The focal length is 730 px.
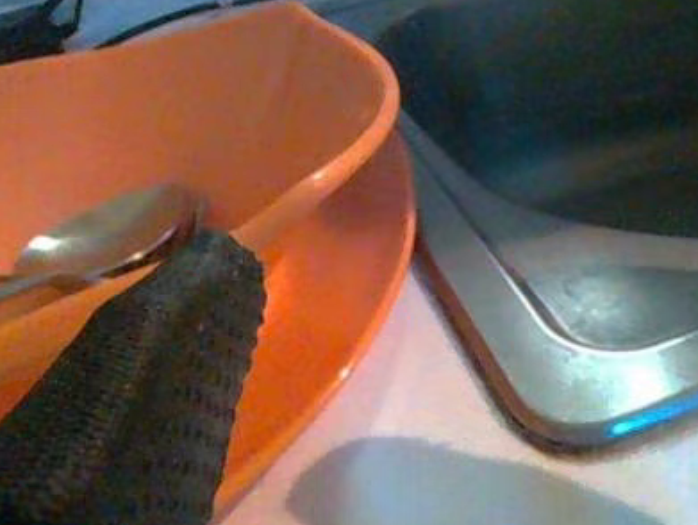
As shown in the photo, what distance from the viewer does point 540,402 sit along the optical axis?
0.530ft

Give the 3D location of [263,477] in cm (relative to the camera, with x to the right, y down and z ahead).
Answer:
(-1.8, 4.7, 16.6)

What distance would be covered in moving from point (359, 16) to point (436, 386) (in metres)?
0.340

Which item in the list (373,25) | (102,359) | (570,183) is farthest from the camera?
(570,183)

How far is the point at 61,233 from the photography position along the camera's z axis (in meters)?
0.213

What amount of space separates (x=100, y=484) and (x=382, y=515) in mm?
99

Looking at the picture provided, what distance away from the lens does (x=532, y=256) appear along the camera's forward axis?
0.694 ft

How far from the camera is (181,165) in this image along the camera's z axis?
0.813 ft

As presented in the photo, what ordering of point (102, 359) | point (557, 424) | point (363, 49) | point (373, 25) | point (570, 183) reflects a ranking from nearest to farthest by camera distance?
point (102, 359), point (557, 424), point (363, 49), point (373, 25), point (570, 183)

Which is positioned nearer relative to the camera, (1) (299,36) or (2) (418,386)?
(2) (418,386)

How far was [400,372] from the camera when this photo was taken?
7.27 inches

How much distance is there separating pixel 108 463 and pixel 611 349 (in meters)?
0.135

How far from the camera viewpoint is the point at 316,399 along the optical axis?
0.165 m

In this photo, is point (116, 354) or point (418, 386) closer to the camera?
point (116, 354)

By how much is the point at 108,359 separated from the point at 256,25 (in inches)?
7.65

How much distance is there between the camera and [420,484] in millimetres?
156

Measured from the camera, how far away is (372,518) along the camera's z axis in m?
0.152

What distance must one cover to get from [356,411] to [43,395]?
11.3cm

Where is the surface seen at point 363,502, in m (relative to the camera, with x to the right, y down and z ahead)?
(0.003, 0.050, 0.156)

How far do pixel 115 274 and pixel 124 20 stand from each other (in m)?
0.370

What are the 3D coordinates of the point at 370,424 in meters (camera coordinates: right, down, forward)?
(0.005, 0.038, 0.173)

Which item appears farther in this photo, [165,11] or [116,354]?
[165,11]

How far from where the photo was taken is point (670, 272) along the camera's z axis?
19.2 cm
